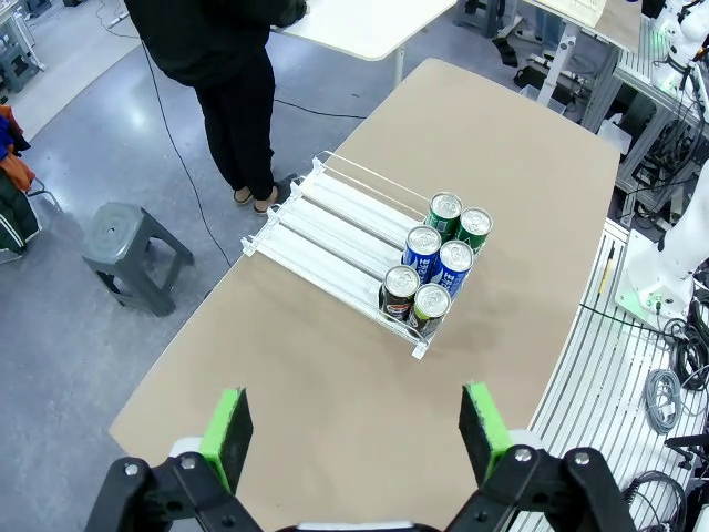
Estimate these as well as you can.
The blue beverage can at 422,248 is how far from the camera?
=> 0.576 metres.
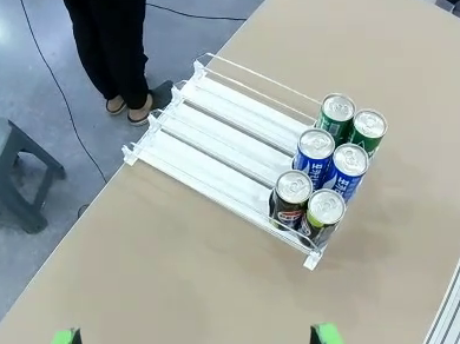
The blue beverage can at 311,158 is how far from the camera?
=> 0.570 metres.
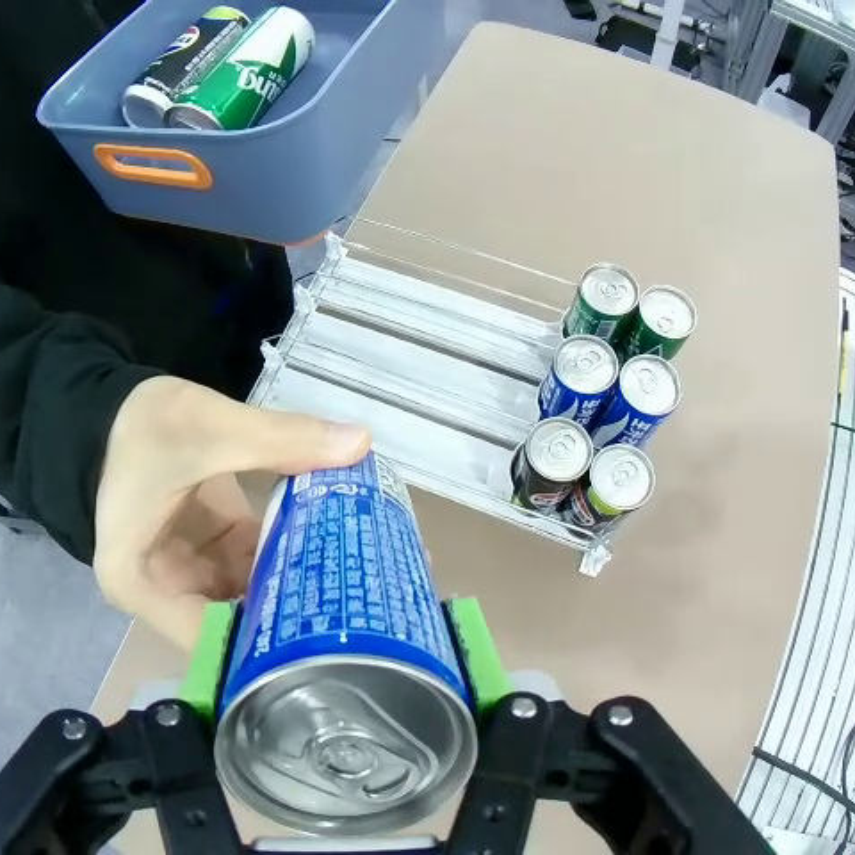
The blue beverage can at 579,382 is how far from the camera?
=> 0.469 metres.
